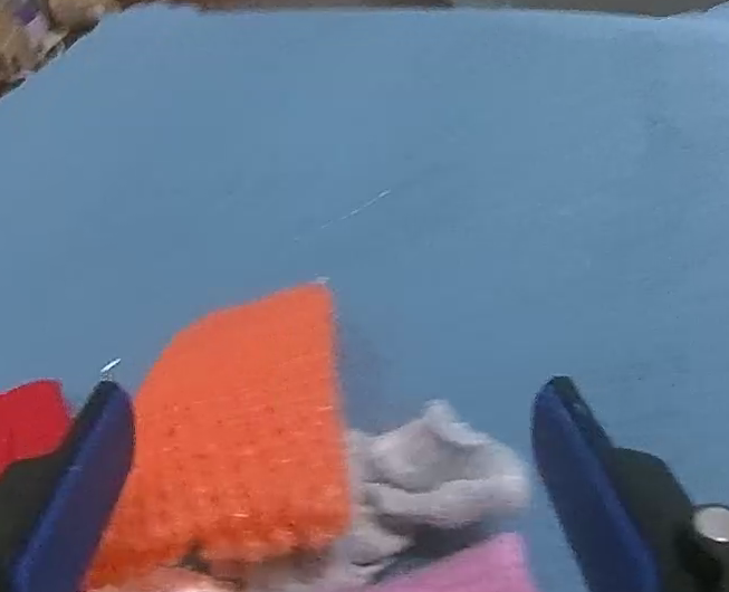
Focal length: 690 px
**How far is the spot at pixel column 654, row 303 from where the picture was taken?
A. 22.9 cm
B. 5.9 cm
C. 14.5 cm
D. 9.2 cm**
A.

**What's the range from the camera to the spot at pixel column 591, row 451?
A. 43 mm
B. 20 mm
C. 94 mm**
C.

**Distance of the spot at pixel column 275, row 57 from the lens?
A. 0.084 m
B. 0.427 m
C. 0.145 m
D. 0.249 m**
B.

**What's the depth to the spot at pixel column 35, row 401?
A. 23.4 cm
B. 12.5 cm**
A.

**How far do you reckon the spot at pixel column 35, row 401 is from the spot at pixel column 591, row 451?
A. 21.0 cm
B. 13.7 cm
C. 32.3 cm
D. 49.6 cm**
A.

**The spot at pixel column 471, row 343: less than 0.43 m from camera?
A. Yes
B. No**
A.

